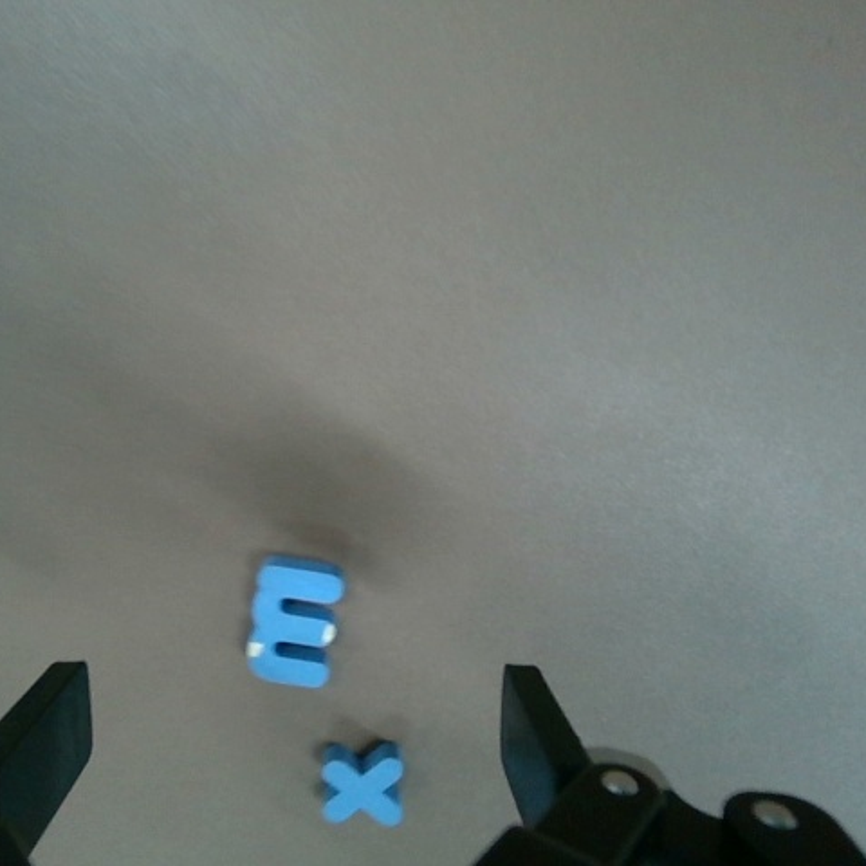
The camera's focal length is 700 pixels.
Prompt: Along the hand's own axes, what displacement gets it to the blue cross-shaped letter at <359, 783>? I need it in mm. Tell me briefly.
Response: The fingertips need to go 16 millimeters to the right, 46 millimeters down and 43 millimeters forward.

